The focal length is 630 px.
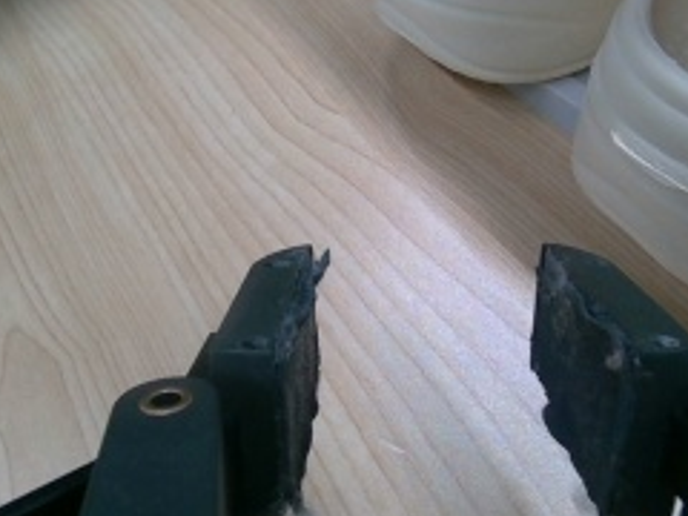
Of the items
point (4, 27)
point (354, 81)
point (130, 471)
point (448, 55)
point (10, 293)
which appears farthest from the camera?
point (4, 27)

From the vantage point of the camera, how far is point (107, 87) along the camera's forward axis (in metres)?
0.27

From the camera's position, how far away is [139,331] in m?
0.19

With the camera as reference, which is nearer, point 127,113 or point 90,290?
point 90,290

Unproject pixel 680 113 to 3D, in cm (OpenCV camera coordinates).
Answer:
(6.3, -2.7, 11.3)

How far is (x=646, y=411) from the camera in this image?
0.07 metres

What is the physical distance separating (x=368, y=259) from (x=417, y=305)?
22 millimetres

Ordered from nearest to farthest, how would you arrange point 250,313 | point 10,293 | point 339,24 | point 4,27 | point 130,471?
1. point 130,471
2. point 250,313
3. point 10,293
4. point 339,24
5. point 4,27

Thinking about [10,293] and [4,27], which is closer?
[10,293]

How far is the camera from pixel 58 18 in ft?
1.00

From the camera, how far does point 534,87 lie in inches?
7.80

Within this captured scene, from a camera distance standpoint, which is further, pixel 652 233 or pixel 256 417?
pixel 652 233

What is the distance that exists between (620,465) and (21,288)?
0.20 meters

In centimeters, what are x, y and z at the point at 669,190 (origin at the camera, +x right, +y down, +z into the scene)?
(6.4, -1.3, 12.0)

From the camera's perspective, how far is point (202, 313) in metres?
0.19

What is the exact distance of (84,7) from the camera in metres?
0.31

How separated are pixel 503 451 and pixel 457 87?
0.422ft

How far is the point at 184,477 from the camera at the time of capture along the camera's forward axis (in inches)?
2.38

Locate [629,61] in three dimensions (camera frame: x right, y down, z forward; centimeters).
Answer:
(5.8, -4.0, 12.3)

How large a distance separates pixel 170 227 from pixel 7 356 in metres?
0.06

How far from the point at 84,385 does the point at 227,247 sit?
0.06 m

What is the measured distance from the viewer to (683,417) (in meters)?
0.07

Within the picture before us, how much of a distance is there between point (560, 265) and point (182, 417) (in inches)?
2.27
